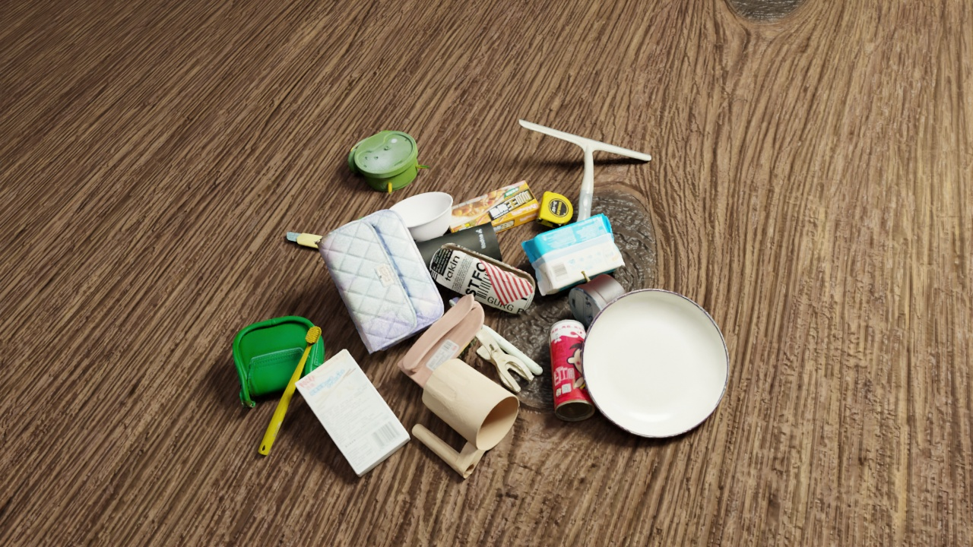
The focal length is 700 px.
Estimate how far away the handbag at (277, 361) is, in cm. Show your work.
Edge pixels: (238, 379), (321, 336)
Real size ≈ 13.7 cm
Apparent size = √((321 - 238)² + (379 - 336)²) = 93 px
Distance = focal length × real size / apparent size = 700 × 13.7 / 93 = 103.1 cm
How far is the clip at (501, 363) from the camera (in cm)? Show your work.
Edge pixels: (478, 331), (530, 382)
Real size ≈ 10.3 cm
Apparent size = √((530 - 478)² + (382 - 331)²) = 73 px
Distance = focal length × real size / apparent size = 700 × 10.3 / 73 = 98.8 cm
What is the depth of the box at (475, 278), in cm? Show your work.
Edge pixels: (431, 259), (533, 298)
Real size ≈ 16.7 cm
Apparent size = √((533 - 431)² + (298 - 259)²) = 109 px
Distance = focal length × real size / apparent size = 700 × 16.7 / 109 = 107.2 cm
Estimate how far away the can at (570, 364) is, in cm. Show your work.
Edge pixels: (563, 319), (576, 421)
Real size ≈ 14.0 cm
Apparent size = √((576 - 563)² + (421 - 319)²) = 103 px
Distance = focal length × real size / apparent size = 700 × 14.0 / 103 = 95.1 cm
